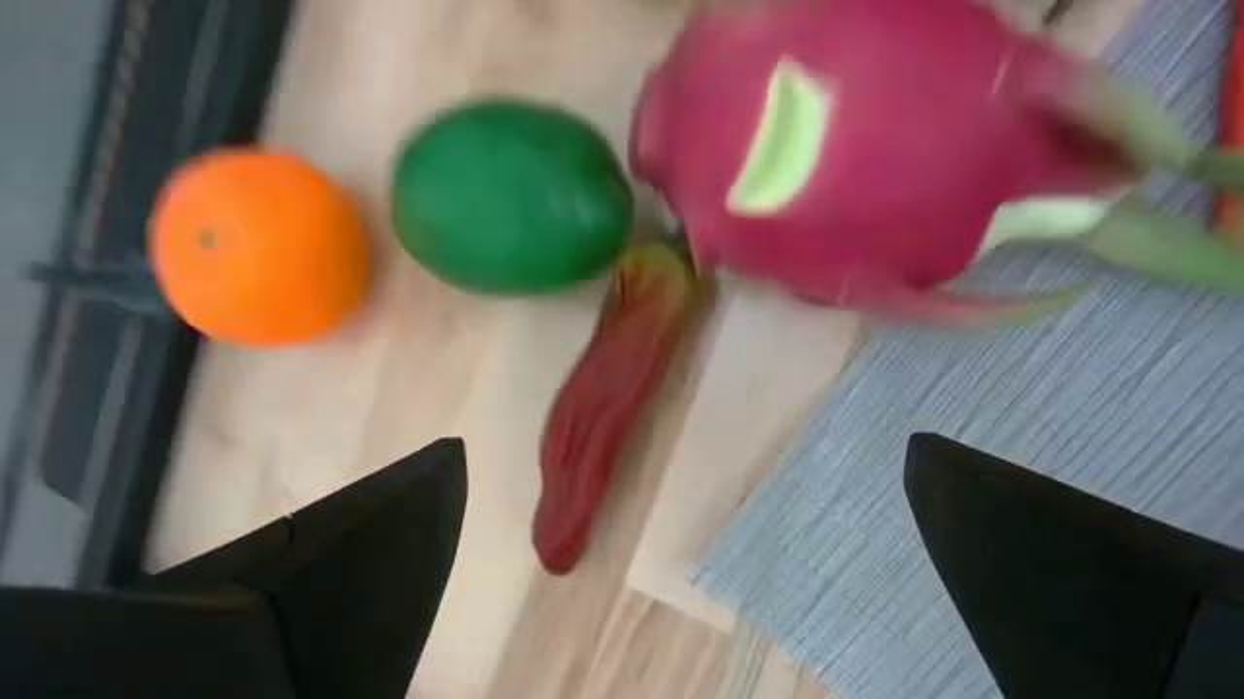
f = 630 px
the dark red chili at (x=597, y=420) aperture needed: 29 mm
